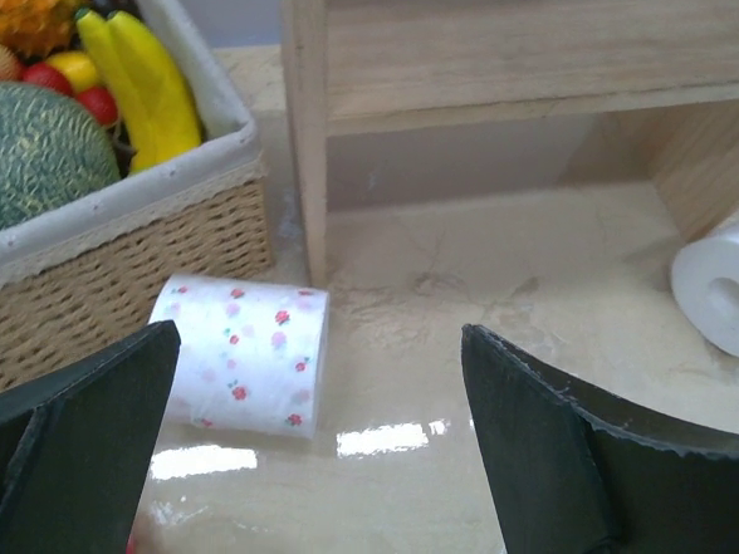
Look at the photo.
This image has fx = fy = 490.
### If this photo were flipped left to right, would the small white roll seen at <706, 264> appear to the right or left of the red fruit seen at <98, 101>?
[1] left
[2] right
[1]

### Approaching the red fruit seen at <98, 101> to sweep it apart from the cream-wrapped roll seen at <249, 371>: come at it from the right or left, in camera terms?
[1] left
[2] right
[2]

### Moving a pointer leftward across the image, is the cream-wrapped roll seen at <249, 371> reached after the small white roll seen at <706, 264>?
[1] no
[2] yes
[2]

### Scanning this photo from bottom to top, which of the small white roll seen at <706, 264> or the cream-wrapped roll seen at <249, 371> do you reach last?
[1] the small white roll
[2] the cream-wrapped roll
[1]

